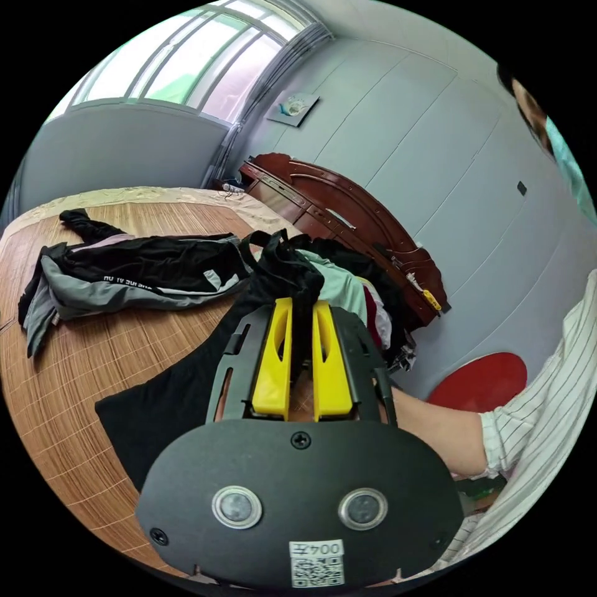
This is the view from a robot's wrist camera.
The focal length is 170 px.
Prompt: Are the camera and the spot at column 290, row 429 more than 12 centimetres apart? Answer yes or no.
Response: no

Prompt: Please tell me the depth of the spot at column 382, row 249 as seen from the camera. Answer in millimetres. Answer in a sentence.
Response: The spot at column 382, row 249 is at a depth of 1297 millimetres.

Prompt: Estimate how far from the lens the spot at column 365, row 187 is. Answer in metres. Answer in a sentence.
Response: The camera is separated from the spot at column 365, row 187 by 1.304 metres.

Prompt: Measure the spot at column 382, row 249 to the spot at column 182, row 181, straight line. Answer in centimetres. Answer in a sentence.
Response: Measured in 3D, the distance from the spot at column 382, row 249 to the spot at column 182, row 181 is 234.1 centimetres.

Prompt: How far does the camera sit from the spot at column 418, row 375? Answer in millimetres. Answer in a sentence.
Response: From the viewpoint of this photo, the spot at column 418, row 375 is 1573 millimetres away.

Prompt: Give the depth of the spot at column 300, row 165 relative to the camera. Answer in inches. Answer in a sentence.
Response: The z-distance from the camera to the spot at column 300, row 165 is 57.9 inches.

